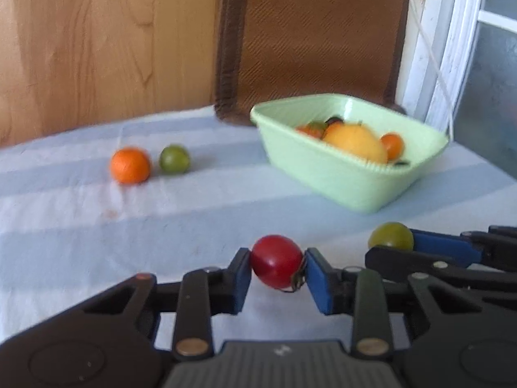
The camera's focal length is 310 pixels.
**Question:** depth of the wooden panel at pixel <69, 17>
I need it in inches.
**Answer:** The depth is 11.2in.

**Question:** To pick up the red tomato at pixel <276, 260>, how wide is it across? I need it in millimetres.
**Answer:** About 25mm, judging by the image.

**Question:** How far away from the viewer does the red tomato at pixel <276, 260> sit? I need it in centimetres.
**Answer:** I'd estimate 13.9cm.

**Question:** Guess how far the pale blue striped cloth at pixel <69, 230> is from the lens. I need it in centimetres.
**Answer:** Roughly 19.0cm from the viewpoint.

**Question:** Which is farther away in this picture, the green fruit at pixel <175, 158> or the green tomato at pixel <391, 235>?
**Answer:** That's the green fruit.

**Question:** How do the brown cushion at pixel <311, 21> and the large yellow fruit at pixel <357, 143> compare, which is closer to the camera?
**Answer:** The large yellow fruit.

